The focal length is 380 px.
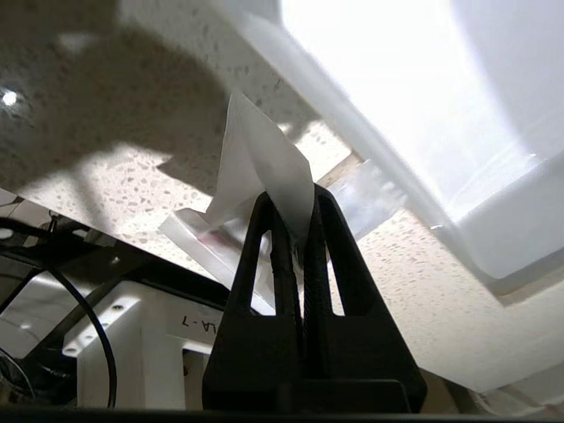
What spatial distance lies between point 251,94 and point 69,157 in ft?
0.303

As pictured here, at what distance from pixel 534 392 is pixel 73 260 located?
0.724 m

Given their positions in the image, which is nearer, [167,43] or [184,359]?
[167,43]

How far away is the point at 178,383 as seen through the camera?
1.157 ft

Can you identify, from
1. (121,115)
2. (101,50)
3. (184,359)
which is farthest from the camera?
(184,359)

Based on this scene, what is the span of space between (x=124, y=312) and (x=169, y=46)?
307mm

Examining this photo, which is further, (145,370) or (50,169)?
(145,370)

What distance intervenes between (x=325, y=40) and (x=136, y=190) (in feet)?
0.398

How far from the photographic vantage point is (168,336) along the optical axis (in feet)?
1.235

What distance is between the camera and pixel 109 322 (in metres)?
0.390

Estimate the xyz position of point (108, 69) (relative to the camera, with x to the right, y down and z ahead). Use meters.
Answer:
(-0.073, -0.060, 0.157)

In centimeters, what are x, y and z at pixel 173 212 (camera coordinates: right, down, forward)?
(-6.3, 0.1, 21.6)

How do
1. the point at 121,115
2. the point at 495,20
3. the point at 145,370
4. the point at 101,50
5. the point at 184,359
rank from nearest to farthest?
the point at 101,50
the point at 121,115
the point at 495,20
the point at 145,370
the point at 184,359

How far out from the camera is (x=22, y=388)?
1.351ft

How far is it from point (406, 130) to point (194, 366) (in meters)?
0.314

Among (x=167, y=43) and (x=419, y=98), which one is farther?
(x=419, y=98)

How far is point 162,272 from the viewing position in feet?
1.382

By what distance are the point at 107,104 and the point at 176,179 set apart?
0.170 ft

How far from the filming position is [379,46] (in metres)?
0.194

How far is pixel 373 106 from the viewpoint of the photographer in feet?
0.707

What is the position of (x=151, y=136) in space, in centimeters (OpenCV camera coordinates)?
(-6.4, -3.6, 18.3)

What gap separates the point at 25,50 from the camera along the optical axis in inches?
5.67

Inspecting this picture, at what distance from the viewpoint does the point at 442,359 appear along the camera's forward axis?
51.9cm
